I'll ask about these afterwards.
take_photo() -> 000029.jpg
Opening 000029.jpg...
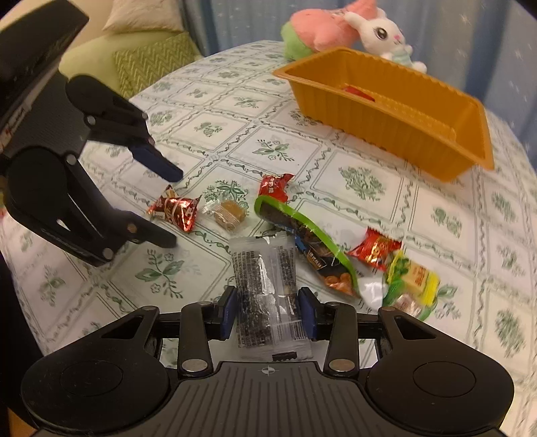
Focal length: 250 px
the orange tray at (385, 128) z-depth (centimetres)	22.9
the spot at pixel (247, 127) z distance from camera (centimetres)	29.4
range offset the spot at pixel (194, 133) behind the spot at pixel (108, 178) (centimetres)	3.8
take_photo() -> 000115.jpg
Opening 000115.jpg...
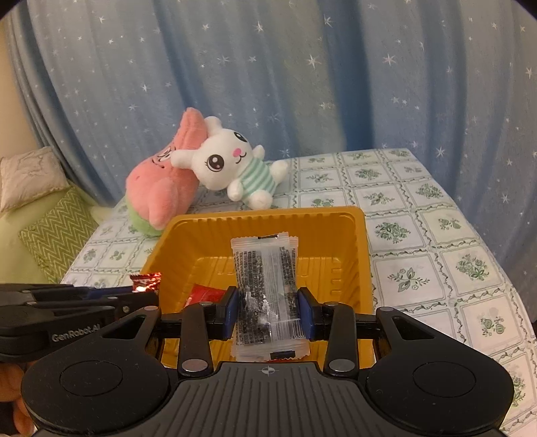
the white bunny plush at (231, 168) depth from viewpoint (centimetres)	39.3
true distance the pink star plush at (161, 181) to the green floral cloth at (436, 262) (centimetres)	43.0
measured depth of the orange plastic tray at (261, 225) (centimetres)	31.8
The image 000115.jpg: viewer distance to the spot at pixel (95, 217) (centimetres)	104.2
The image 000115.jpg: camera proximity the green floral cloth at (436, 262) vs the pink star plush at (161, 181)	green floral cloth
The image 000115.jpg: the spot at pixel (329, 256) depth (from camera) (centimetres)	31.9
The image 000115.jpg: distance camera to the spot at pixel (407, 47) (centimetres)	36.9
